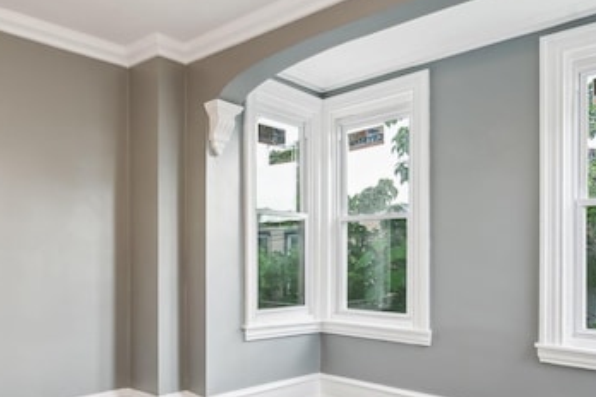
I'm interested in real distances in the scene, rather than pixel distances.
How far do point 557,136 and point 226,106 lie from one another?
2.08 metres

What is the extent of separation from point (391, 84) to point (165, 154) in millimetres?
1824

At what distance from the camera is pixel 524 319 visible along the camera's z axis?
3.65 m

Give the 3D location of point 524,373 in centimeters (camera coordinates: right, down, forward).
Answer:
(143, 113, 361)

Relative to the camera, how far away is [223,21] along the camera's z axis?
11.8 ft

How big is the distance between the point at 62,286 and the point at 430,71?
9.91ft

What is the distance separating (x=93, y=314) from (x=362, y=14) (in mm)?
2543

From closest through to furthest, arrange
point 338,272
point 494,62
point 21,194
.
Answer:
point 21,194, point 494,62, point 338,272

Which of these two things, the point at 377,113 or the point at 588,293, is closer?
the point at 588,293

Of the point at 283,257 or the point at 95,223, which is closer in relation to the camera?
the point at 95,223

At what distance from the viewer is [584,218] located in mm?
3576

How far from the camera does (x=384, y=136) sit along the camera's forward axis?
14.9ft

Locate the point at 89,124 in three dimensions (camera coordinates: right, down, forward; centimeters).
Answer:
(-146, -52, 374)

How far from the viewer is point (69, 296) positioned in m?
3.48

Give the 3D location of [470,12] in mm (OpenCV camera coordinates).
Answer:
(1007, -1097, 3614)

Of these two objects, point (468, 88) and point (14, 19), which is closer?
point (14, 19)

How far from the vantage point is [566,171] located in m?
3.60

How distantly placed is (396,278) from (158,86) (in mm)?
2295

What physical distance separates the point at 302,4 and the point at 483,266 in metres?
2.07

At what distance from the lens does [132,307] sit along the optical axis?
3.83 meters

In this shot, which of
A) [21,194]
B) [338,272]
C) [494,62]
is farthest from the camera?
[338,272]

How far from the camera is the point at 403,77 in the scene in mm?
4365

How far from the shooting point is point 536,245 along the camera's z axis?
3.66 meters
